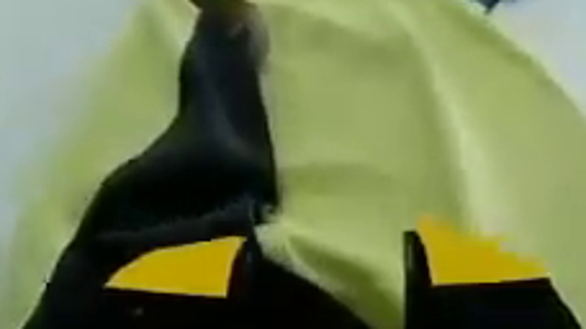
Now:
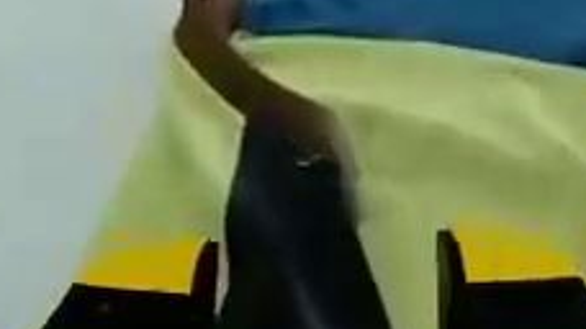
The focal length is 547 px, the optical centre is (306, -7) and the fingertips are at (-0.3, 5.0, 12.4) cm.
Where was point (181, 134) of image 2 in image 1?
[155, 24]
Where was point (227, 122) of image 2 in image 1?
[187, 14]
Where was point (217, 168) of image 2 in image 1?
[177, 42]
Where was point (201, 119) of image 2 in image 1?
[171, 14]
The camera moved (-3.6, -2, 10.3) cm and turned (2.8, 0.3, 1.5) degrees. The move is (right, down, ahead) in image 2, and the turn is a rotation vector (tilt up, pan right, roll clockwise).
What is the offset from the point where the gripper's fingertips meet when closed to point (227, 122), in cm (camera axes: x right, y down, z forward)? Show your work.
In image 1: (187, 14)
Lens distortion: small
With the camera's turn undone = (187, 14) rotated by (-2.8, -0.3, -1.5) degrees = (185, 44)
Shift in y = 44 − 122 = -78 px
Pixels from centre = 44 − (-7) = 51 px
Depth = (focal length × move down − pixels from centre × move ahead) / shift = (547 × (-2) − 51 × 10.3) / (-78) = (-1094 − 525.3) / (-78) = -1619.3 / (-78) = 20.8 cm
Right of the camera = (x − centre x) × depth / focal length = (227 − 306) × 20.8 / 547 = -3.0 cm
Down from the camera = (y − centre y) × depth / focal length = (122 − (-7)) × 20.8 / 547 = 4.9 cm
From the fingertips = (right, down, depth) − fingertips = (-3.0, 4.9, 20.8) − (-0.3, 5.0, 12.4) = (-2.7, -0.1, 8.4) cm
Between the fingers? no
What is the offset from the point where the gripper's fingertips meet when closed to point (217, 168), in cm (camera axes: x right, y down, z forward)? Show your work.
In image 1: (177, 42)
Lens distortion: small
With the camera's turn undone = (177, 42) rotated by (-2.8, -0.3, -1.5) degrees = (175, 73)
Shift in y = 73 − 168 = -95 px
Pixels from centre = 73 − (-7) = 80 px
Depth = (focal length × move down − pixels from centre × move ahead) / shift = (547 × (-2) − 80 × 10.3) / (-95) = (-1094 − 824) / (-95) = -1918 / (-95) = 20.2 cm
Right of the camera ≈ -3.5 cm
Down from the camera ≈ 6.7 cm
From the fingertips = (right, down, depth) − fingertips = (-3.5, 6.7, 20.2) − (-0.3, 5.0, 12.4) = (-3.2, 1.7, 7.8) cm
Between the fingers? no
